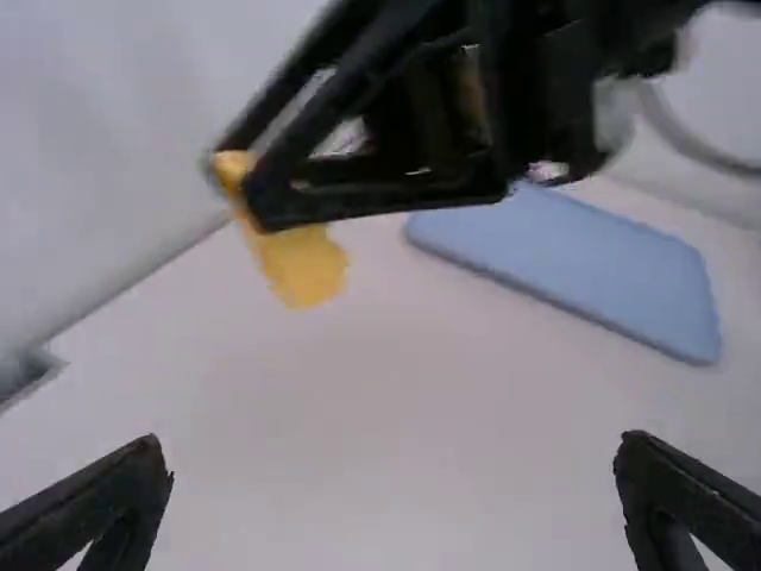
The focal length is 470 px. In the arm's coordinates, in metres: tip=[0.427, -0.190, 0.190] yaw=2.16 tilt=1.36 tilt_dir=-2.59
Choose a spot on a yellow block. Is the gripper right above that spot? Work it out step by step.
Yellow block: at (304, 264)
Spot straight below the gripper: below the image
Error right in the image ≈ -0.028 m
Error up in the image ≈ 0.067 m
Image right, in the arm's axes = (cos(yaw), sin(yaw)) = (cos(2.16), sin(2.16)) = (-0.556, 0.831)
Image up, in the arm's axes = (-sin(yaw), cos(yaw)) = (-0.831, -0.556)
Move = error right × image right + error up × image up = -0.028 × (-0.556, 0.831) + 0.067 × (-0.831, -0.556) = (-0.040, -0.061) m
Target = tip + move = (0.427, -0.190) + (-0.040, -0.061) = (0.387, -0.251) m
Length of the move = √((-0.040)² + (-0.061)²) = 0.073 m
Lined up (within 0.02 m)? 0.073 ≥ 0.02, so no
